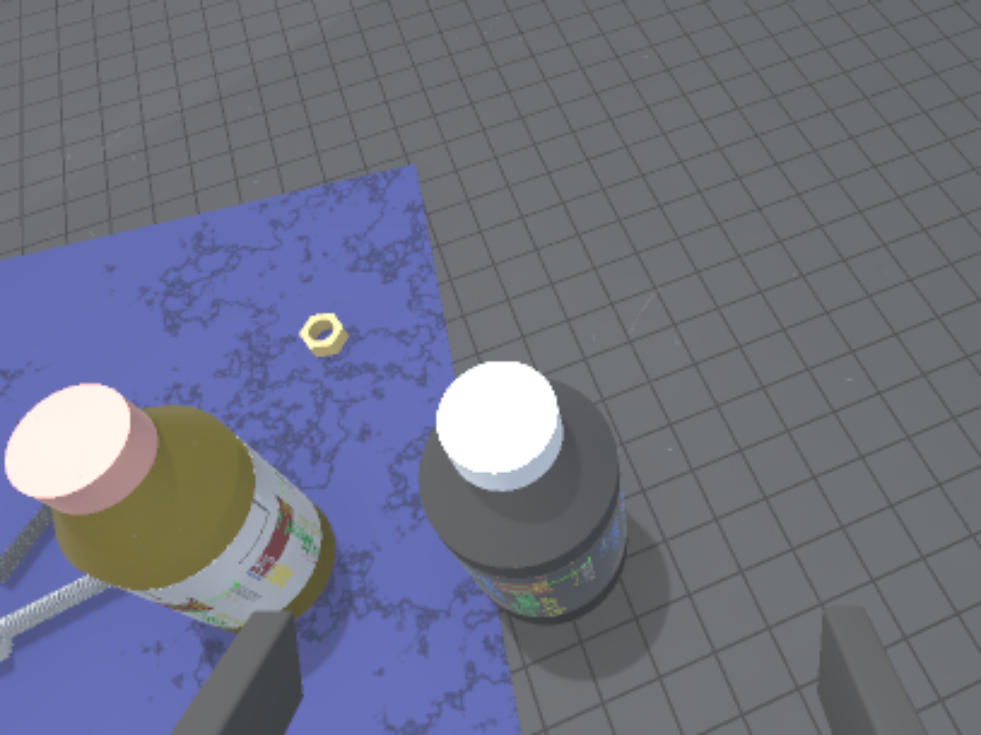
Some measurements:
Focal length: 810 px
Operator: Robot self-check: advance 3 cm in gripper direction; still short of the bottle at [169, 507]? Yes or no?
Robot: yes
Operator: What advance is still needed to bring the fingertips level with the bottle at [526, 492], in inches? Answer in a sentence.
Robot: Depth-wise, along the approach, the bottle at [526, 492] lies in front of the fingers by 2.1 in.
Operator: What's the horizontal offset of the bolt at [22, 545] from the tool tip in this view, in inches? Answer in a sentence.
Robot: The left/right displacement of the bolt at [22, 545] relative to the tool tip is 8.2 in left.
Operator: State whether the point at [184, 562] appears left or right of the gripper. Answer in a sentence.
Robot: Aligning the TCP with the point at [184, 562] requires a shift to the left.
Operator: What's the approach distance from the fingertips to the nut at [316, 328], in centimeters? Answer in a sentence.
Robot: Measured along the approach axis, the fingertips are short of the nut at [316, 328] by 20.0 cm.
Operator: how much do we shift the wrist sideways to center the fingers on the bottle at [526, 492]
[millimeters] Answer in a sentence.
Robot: Compared with the fingertips, the bottle at [526, 492] sits off to the side by 11 mm left.
